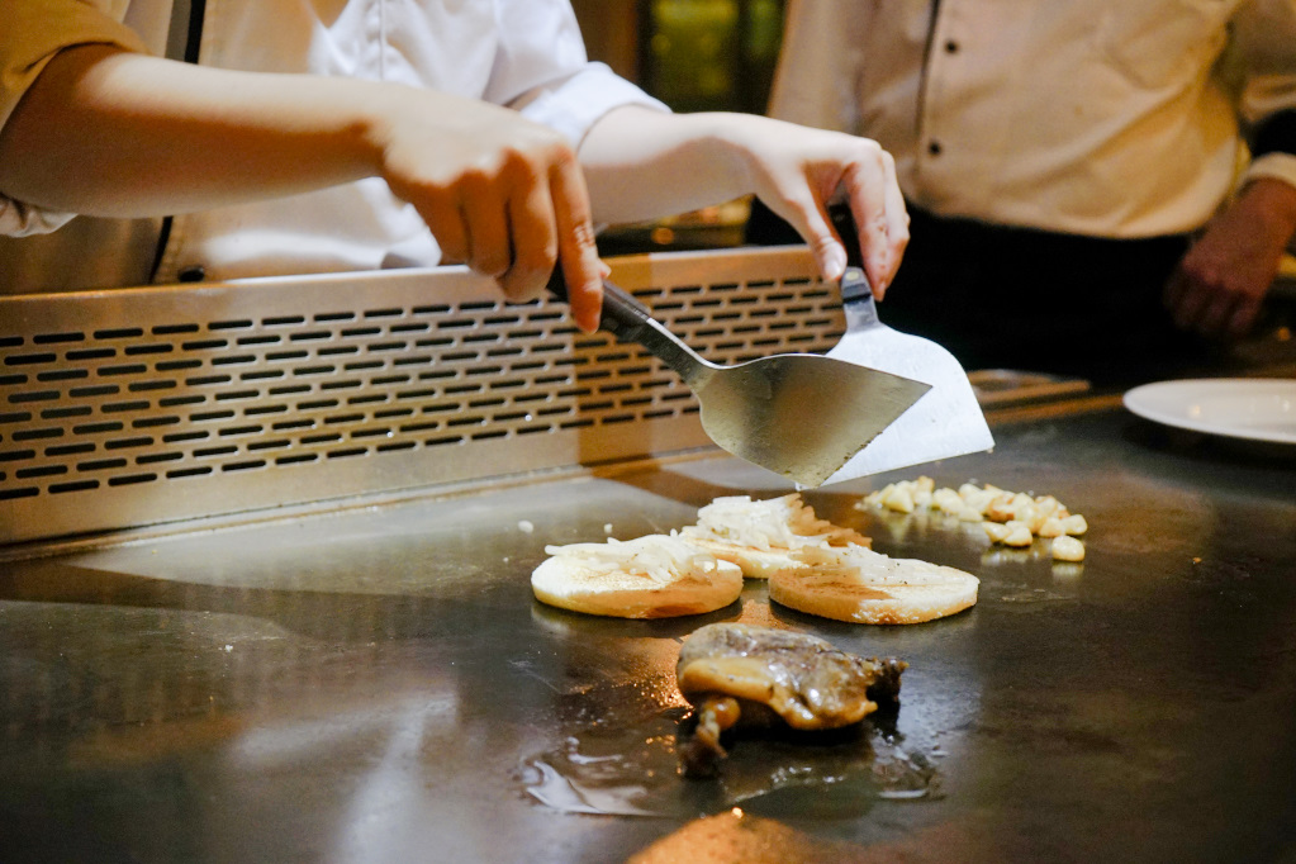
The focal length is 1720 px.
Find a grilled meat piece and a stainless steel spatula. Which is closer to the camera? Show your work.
Grilled meat piece: at (772, 687), depth ≈ 73.1 cm
Stainless steel spatula: at (773, 395), depth ≈ 88.1 cm
Depths: 73.1 < 88.1
Closer to the camera: grilled meat piece
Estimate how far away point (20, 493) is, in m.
0.93
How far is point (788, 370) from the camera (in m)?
0.87
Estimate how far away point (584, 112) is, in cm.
113.4
